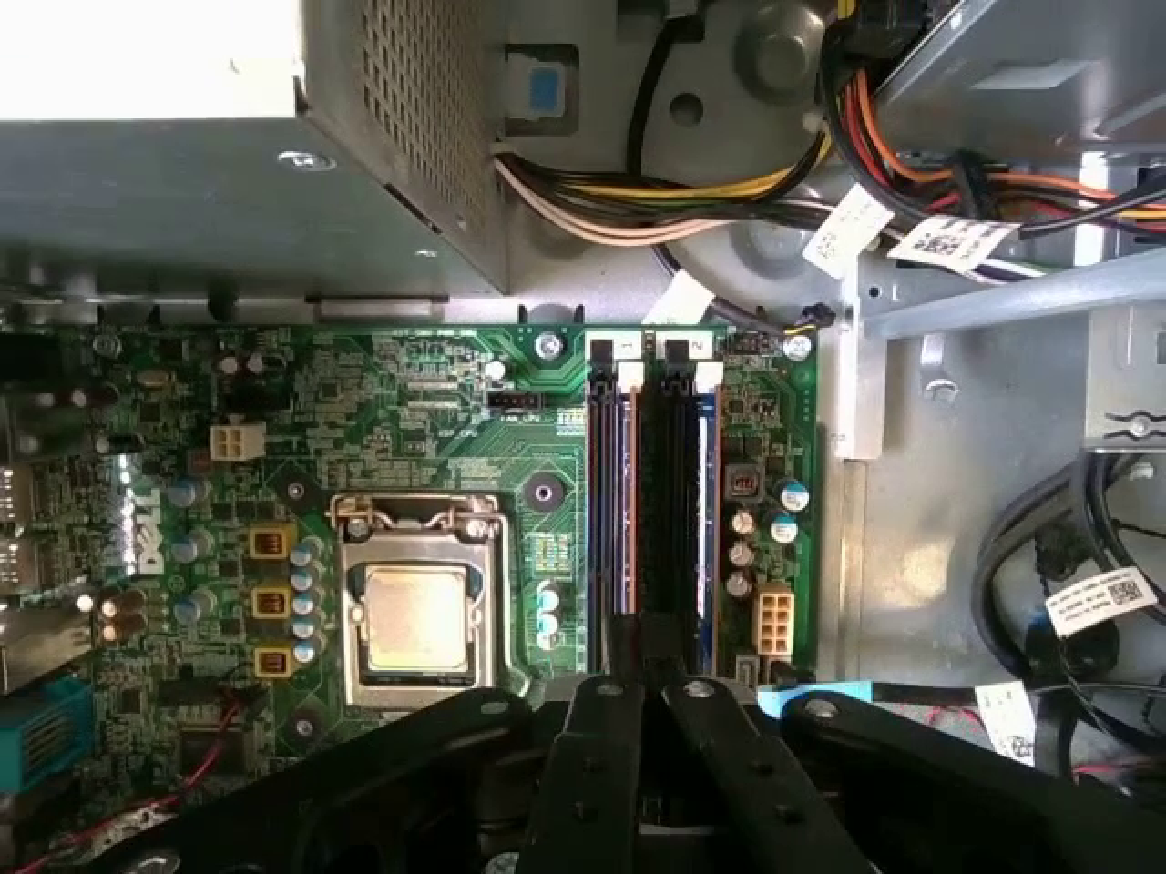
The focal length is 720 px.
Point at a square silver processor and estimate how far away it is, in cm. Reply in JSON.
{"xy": [414, 601], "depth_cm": 21.5}
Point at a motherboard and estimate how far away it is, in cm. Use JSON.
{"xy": [285, 538], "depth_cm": 21.2}
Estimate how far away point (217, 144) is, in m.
0.08
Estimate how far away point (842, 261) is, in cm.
19.2
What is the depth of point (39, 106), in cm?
6.9
